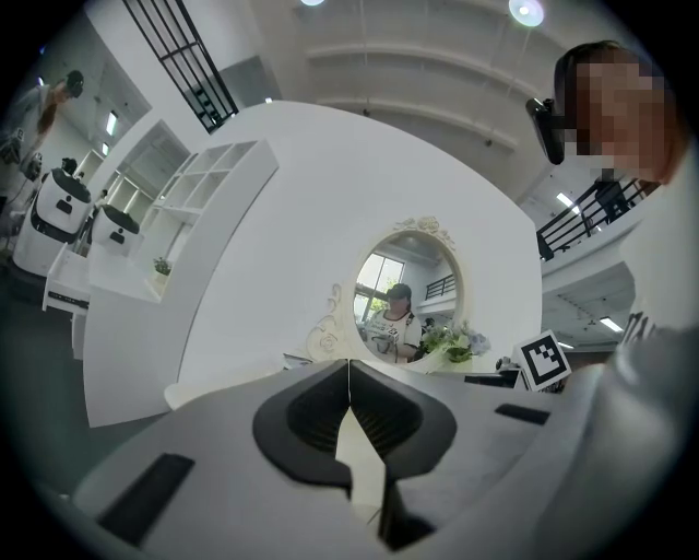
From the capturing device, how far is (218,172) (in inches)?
30.39

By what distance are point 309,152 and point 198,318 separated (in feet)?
4.479

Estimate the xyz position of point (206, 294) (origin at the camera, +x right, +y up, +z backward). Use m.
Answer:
(-0.831, -0.097, -0.794)

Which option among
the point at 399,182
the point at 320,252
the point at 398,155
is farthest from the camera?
the point at 398,155

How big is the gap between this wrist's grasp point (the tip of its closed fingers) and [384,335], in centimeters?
55.3

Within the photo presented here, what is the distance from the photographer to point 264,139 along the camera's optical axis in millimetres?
818

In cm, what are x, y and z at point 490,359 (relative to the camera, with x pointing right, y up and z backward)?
(63.3, -36.0, -55.5)

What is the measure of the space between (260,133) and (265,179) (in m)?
0.971

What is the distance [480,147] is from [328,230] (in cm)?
534.2

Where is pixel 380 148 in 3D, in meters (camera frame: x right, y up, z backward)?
(0.234, 0.948, -1.009)

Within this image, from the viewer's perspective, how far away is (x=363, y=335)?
2.011 feet

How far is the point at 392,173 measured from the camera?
915mm

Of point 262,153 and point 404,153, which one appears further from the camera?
point 404,153

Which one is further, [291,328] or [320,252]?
[320,252]

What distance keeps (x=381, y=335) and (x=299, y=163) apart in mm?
1229

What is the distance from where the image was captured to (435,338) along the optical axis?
2.078ft

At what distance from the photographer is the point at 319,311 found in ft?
2.317

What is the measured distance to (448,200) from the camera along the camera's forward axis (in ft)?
2.691

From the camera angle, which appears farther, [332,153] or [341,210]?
[332,153]

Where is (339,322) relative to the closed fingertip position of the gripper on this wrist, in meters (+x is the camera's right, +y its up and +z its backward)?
(-0.043, -0.112, -0.499)

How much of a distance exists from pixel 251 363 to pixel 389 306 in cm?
68.3

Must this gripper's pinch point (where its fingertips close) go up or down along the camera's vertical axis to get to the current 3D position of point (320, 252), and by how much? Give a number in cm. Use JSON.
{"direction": "up", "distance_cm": 18.1}

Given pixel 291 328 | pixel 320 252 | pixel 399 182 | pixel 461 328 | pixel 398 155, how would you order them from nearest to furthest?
pixel 461 328
pixel 291 328
pixel 320 252
pixel 399 182
pixel 398 155

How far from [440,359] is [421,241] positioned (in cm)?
52.1

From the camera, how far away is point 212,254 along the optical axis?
796mm

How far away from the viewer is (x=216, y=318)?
745mm

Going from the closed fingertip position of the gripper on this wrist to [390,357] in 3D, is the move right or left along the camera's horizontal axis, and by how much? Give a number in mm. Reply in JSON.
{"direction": "right", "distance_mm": 154}
